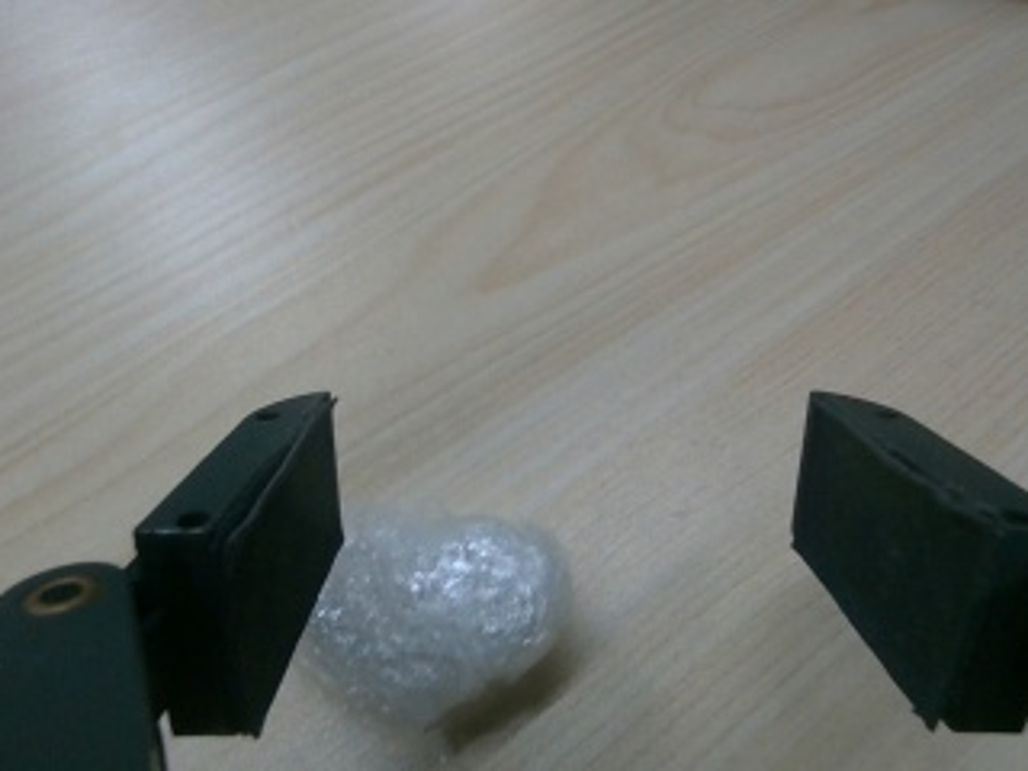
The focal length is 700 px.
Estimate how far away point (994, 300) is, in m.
0.152
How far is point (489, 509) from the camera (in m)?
0.135
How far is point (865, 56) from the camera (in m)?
0.205
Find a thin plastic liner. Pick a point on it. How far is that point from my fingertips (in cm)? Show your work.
Where the fingertips would meet: pixel (573, 432), depth ≈ 11.4 cm
Thin plastic liner: pixel (444, 599), depth ≈ 10.6 cm
Forward = object depth - fingertip depth = 10.6 - 11.4 = -0.8 cm
Right of the fingertips ≈ -2.0 cm
Down from the fingertips ≈ 2.5 cm
Straight-line distance = √(forward² + right² + down²) = √((-0.8)² + (-2.0)² + 2.5²) = 3.3 cm
